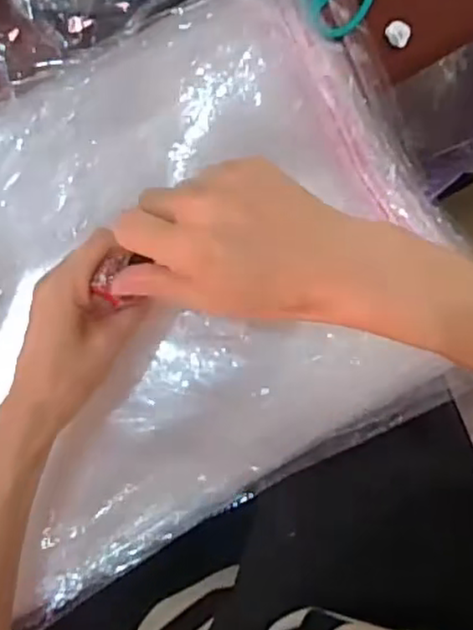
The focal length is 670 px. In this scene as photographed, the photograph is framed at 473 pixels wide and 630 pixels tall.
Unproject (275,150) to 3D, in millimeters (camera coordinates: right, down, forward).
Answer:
(27, -122, 485)

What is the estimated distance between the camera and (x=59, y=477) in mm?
443

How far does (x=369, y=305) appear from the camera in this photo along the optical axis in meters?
0.33

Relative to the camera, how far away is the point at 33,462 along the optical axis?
0.39m

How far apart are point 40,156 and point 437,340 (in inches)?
11.40

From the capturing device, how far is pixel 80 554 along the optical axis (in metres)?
0.43

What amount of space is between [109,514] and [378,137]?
331 millimetres

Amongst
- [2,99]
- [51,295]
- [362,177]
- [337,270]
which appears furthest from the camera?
[362,177]

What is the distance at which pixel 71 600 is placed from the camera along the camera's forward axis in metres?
0.42

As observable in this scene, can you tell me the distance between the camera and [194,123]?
46.9 centimetres

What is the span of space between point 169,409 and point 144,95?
0.22 meters

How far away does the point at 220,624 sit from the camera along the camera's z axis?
1.388 feet

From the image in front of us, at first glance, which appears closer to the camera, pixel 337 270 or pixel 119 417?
pixel 337 270

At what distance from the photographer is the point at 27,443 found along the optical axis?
385mm

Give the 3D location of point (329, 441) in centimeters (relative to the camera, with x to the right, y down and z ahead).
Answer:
(6.0, 8.1, 45.8)

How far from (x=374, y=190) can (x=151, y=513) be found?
276 mm

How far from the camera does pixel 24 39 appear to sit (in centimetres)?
44.7

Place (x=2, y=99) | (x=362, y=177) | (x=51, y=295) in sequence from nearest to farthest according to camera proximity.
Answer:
(x=51, y=295)
(x=2, y=99)
(x=362, y=177)

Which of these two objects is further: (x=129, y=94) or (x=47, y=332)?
(x=129, y=94)

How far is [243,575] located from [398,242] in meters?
0.23

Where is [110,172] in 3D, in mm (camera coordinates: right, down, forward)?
(-90, -102, 465)

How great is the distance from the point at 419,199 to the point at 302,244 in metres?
0.22
